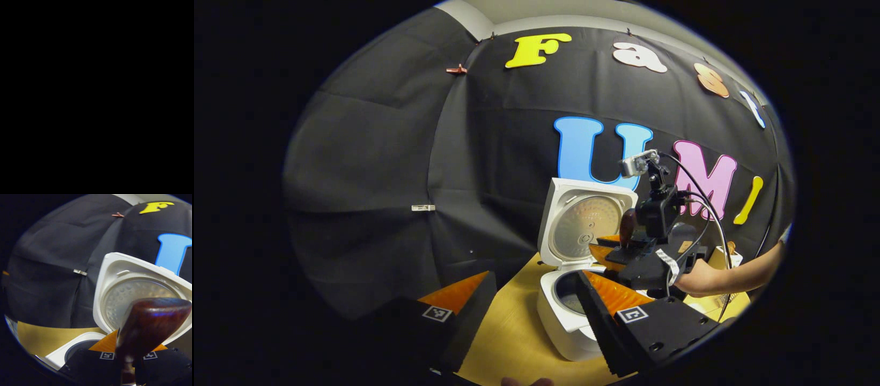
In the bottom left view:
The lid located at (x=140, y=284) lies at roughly 0.129 meters from the camera.
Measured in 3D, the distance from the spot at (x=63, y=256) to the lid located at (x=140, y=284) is 0.692 meters.
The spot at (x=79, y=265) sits 0.746 meters from the camera.
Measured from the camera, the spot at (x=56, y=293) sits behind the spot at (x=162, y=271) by 0.638 meters.
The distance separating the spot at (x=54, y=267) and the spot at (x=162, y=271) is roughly 0.731 meters.
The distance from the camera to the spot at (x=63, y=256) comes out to 0.634 meters.
